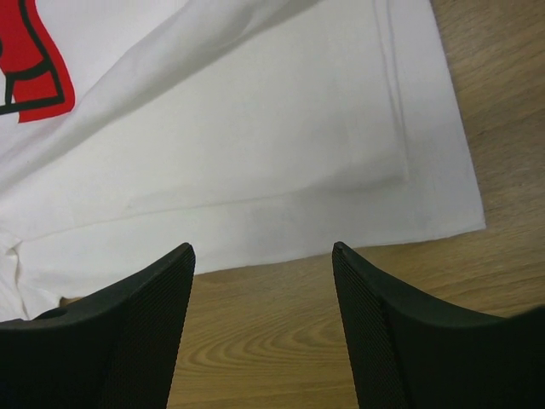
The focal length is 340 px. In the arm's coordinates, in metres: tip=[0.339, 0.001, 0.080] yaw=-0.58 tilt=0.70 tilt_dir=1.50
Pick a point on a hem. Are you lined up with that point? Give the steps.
Hem: pixel (298, 212)
Spot straight below the gripper: (304, 210)
Error right in the picture ≈ -0.004 m
Error up in the picture ≈ -0.001 m
Picture right, in the arm's axes = (cos(yaw), sin(yaw)) = (cos(-0.58), sin(-0.58)) = (0.836, -0.548)
Picture up, in the arm's axes = (-sin(yaw), cos(yaw)) = (0.548, 0.836)
Move = error right × picture right + error up × picture up = -0.004 × (0.836, -0.548) + (-0.001) × (0.548, 0.836) = (-0.004, 0.001) m
New position = tip + move = (0.339, 0.001) + (-0.004, 0.001) = (0.335, 0.002) m
Length of the move = √((-0.004)² + 0.001²) = 0.004 m
Lined up (within 0.02 m)? 0.004 < 0.02, so yes
